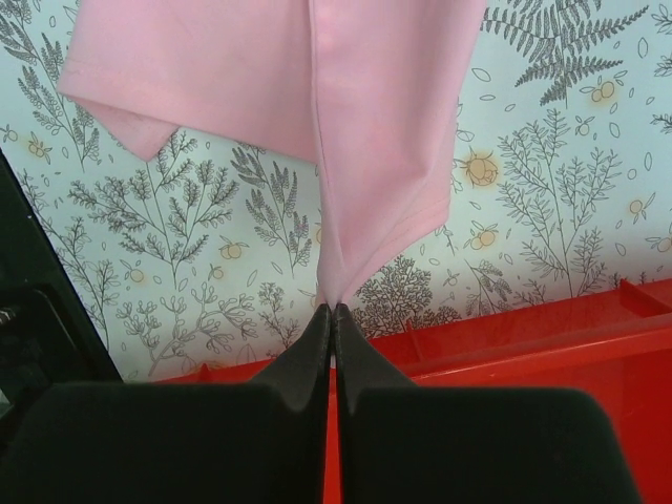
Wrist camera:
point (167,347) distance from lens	30 centimetres
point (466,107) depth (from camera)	24 centimetres
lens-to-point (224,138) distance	25 centimetres
